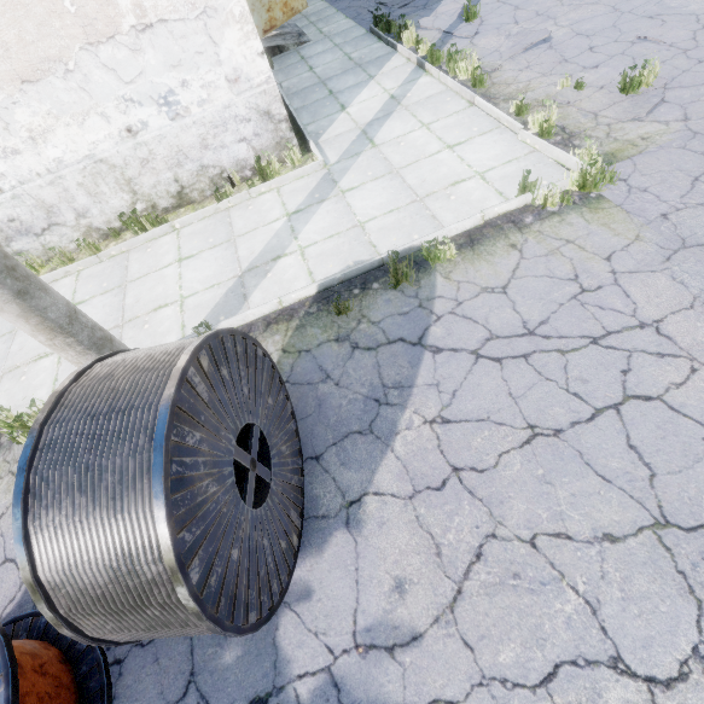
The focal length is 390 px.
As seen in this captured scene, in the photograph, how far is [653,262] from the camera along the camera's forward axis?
4.27 m

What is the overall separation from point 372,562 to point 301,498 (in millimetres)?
860

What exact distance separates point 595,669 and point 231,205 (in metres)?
7.75

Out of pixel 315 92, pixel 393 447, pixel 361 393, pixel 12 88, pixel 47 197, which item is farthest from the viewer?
pixel 315 92

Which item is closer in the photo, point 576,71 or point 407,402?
point 407,402

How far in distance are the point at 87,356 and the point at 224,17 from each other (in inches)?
214

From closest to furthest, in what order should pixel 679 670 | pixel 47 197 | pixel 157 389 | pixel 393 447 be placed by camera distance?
pixel 157 389
pixel 679 670
pixel 393 447
pixel 47 197

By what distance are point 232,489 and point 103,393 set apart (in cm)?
99

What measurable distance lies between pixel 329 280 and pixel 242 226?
254 cm

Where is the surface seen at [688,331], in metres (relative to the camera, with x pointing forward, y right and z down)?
(3.73, 3.31, -0.20)

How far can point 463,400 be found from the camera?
155 inches

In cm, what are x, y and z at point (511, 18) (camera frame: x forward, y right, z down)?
(897, 376, -783)

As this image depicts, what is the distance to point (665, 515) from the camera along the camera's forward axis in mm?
2969

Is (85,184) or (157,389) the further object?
(85,184)

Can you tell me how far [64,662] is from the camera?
11.1ft

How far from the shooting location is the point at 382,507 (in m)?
3.54

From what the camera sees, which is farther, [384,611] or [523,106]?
[523,106]

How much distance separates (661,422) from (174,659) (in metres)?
4.64

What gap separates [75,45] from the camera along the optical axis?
18.2ft

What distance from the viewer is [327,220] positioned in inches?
246

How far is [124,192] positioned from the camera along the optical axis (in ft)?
23.5

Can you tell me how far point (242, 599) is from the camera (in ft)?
7.92

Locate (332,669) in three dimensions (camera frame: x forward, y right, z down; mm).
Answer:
(2964, -143, 2424)
